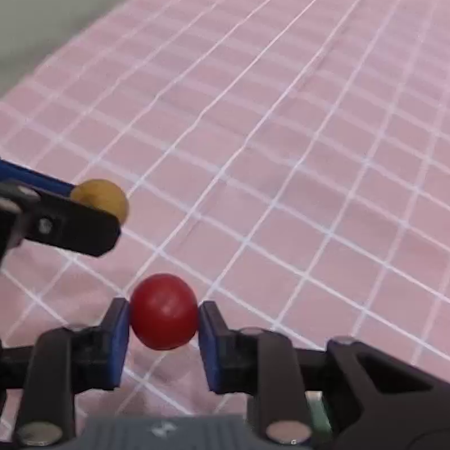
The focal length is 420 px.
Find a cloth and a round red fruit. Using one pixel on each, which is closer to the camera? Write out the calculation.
Cloth: pixel (340, 124), depth ≈ 34.3 cm
Round red fruit: pixel (164, 311), depth ≈ 14.4 cm
Depths: 14.4 < 34.3
Closer to the camera: round red fruit
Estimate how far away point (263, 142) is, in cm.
34.0
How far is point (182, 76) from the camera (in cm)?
39.5
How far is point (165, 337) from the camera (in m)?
0.144
